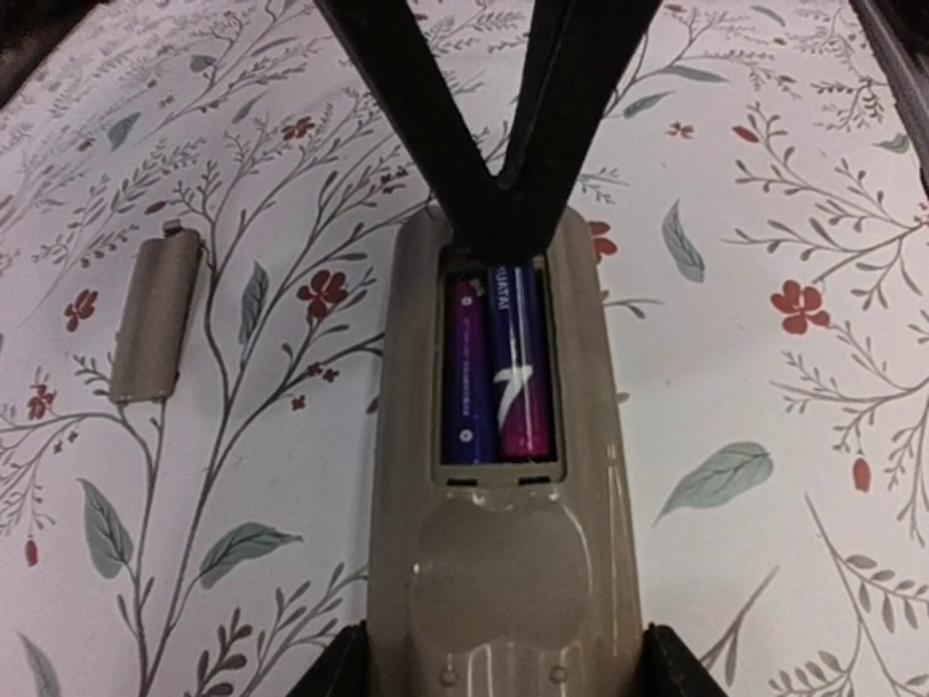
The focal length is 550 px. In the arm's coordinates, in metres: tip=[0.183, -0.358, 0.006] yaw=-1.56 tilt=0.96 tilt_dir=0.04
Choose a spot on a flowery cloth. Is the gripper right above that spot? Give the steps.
Flowery cloth: pixel (183, 537)
Where the gripper would land: (506, 653)
Offset right in the image ≈ -0.077 m
Offset up in the image ≈ 0.020 m
Image right, in the arm's axes = (cos(yaw), sin(yaw)) = (cos(-1.56), sin(-1.56)) = (0.011, -1.000)
Image up, in the arm's axes = (-sin(yaw), cos(yaw)) = (1.000, 0.011)
Move = offset right × image right + offset up × image up = -0.077 × (0.011, -1.000) + 0.020 × (1.000, 0.011) = (0.019, 0.077) m
Target = tip + move = (0.183, -0.358) + (0.019, 0.077) = (0.202, -0.281) m
Length of the move = √(0.019² + 0.077²) = 0.079 m
Lined up (within 0.02 m)? 0.079 ≥ 0.02, so no
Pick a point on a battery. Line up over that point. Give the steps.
Battery: pixel (514, 303)
Where the gripper would land: (506, 653)
Offset right in the image ≈ 0.002 m
Offset up in the image ≈ 0.065 m
Image right, in the arm's axes = (cos(yaw), sin(yaw)) = (cos(-1.56), sin(-1.56)) = (0.011, -1.000)
Image up, in the arm's axes = (-sin(yaw), cos(yaw)) = (1.000, 0.011)
Move = offset right × image right + offset up × image up = 0.002 × (0.011, -1.000) + 0.065 × (1.000, 0.011) = (0.065, -0.001) m
Target = tip + move = (0.183, -0.358) + (0.065, -0.001) = (0.248, -0.359) m
Length of the move = √(0.065² + (-0.001)²) = 0.065 m
Lined up already (within 0.02 m)? 0.065 ≥ 0.02, so no
